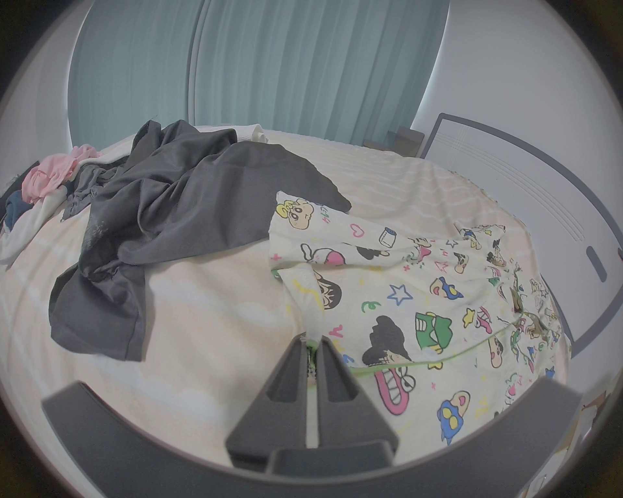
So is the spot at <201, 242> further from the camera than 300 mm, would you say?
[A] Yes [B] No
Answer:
B
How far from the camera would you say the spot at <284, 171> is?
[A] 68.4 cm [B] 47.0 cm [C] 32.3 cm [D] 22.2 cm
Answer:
D
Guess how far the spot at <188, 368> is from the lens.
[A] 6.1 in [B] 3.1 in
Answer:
B
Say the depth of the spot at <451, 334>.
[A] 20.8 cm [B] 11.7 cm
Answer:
B
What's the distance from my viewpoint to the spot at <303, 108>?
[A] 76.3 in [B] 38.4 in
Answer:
B
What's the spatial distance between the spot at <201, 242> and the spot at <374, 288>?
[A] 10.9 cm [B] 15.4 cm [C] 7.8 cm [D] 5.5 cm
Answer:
B
